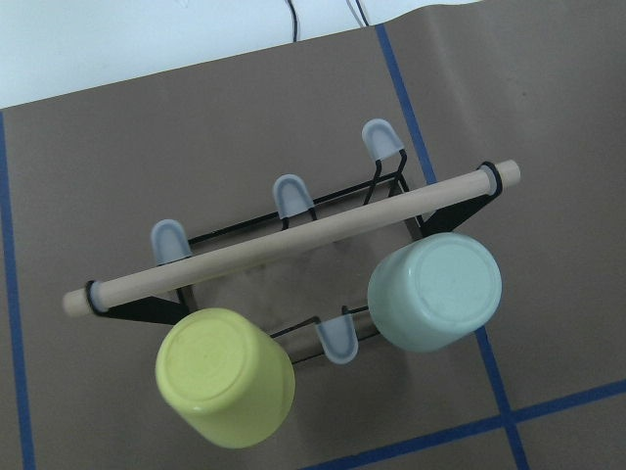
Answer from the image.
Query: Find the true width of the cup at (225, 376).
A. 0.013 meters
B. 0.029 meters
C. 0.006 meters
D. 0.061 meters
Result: D
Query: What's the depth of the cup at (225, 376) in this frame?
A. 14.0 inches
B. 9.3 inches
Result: B
